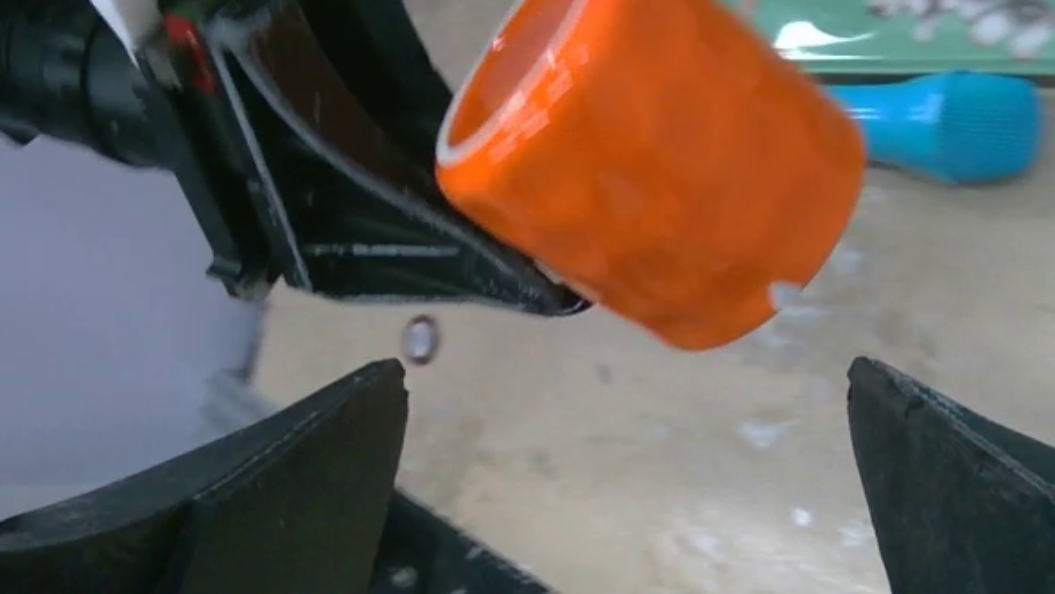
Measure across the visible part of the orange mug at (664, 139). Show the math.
Actual size ≈ 8.1 cm
Opposite edges: (558, 275), (751, 30)
Size in pixels = sqrt((751 - 558)^2 + (275 - 30)^2) = 312 px
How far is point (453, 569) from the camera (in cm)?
54.3
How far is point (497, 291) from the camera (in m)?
0.25
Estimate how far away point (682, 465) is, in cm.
43.9
